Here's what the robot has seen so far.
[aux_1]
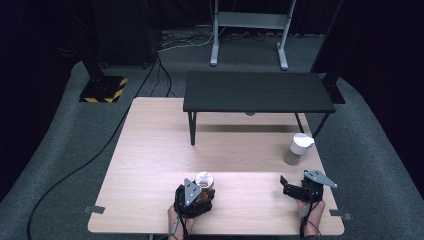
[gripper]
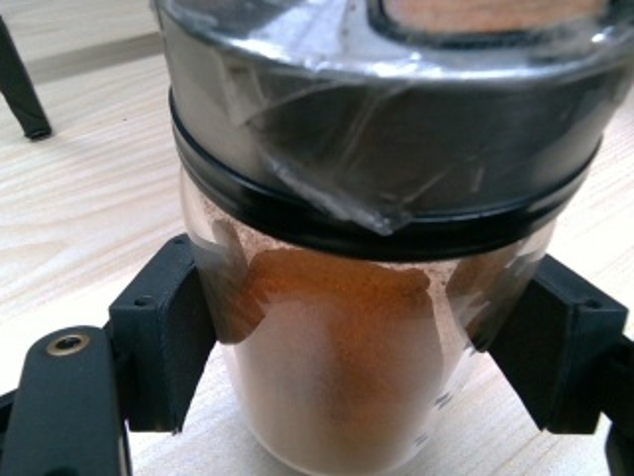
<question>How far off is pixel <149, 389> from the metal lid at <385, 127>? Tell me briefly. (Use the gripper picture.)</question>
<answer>~5.6 cm</answer>
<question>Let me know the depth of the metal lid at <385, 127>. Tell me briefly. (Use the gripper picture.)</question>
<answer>Roughly 4.8 cm.</answer>
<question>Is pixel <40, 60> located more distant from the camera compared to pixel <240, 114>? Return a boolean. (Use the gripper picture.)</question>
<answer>True</answer>
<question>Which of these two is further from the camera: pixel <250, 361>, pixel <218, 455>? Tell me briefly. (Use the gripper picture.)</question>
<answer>Pixel <218, 455> is further away.</answer>
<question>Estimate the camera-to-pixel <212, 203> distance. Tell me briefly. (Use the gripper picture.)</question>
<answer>Pixel <212, 203> sits about 6.1 cm away.</answer>
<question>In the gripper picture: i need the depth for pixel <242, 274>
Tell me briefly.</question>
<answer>It's 6.6 cm away.</answer>
